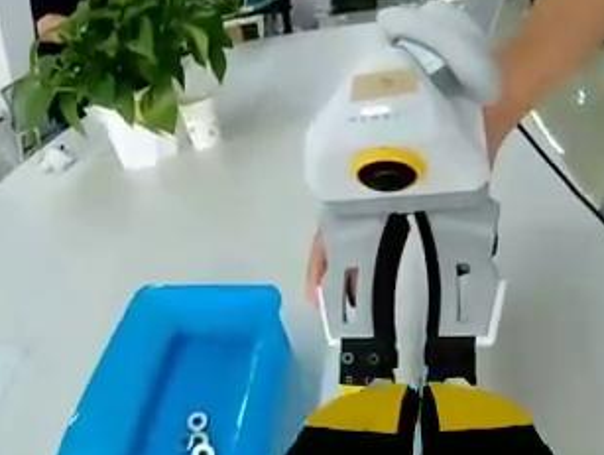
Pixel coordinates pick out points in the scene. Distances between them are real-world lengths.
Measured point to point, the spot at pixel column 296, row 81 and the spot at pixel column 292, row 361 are 765 millimeters apart.
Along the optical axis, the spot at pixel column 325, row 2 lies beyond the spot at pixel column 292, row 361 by 4863 millimeters.
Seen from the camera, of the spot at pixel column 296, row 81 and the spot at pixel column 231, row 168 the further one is the spot at pixel column 296, row 81.
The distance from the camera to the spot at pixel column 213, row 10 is 543 millimeters.
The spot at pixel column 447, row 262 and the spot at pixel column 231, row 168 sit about 448 millimeters from each other.
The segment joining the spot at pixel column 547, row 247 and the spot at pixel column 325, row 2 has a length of 5740 millimeters.
